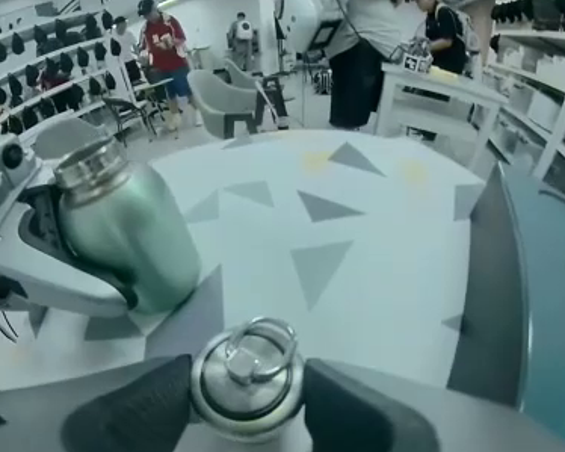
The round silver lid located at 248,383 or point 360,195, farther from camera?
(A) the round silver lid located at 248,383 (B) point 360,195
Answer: B
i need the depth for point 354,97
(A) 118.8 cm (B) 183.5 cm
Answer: A
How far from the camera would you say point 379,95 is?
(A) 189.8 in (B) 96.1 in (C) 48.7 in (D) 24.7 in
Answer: C
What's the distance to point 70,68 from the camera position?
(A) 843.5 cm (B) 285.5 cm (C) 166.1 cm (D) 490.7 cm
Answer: C
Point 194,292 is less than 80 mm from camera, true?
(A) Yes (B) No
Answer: B
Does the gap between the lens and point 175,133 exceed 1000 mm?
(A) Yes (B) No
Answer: A
